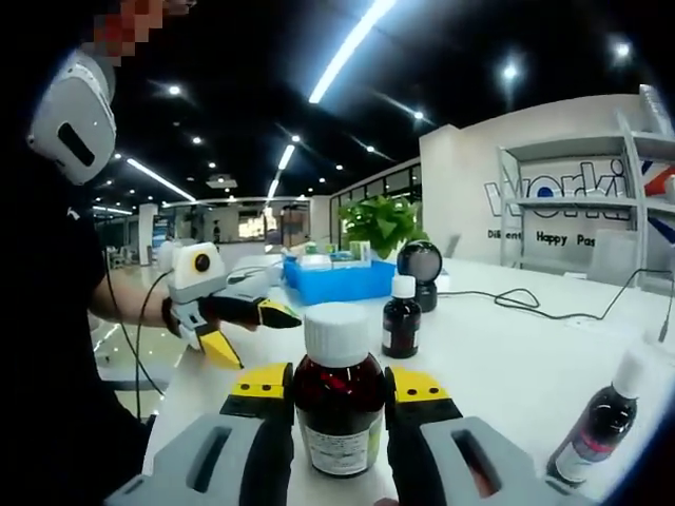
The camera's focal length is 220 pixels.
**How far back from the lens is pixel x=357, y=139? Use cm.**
371.2 cm.

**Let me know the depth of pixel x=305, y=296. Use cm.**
46.6 cm.

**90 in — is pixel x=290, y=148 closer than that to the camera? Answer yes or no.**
No.

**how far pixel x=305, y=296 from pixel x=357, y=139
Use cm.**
398.4 cm.

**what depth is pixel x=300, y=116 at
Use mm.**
2898 mm.

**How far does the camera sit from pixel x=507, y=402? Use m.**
0.136 m.

